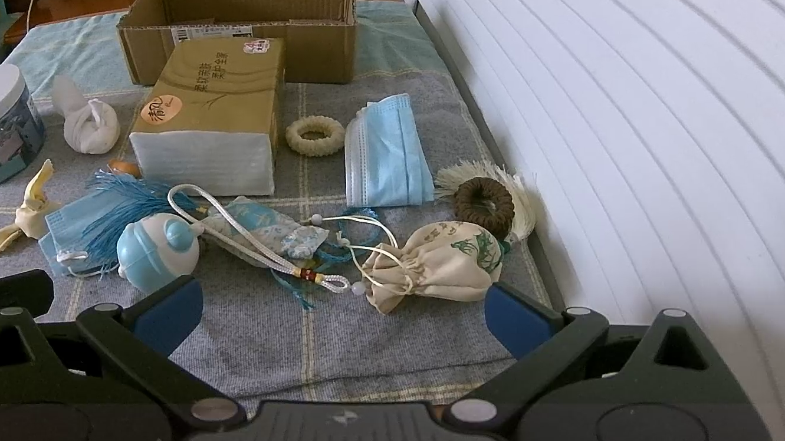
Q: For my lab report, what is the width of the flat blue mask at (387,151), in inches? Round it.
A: Around 2 in, I'd say.
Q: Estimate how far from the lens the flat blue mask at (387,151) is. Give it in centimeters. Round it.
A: 31 cm from the camera.
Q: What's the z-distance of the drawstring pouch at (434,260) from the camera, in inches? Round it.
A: Somewhere near 9 in.
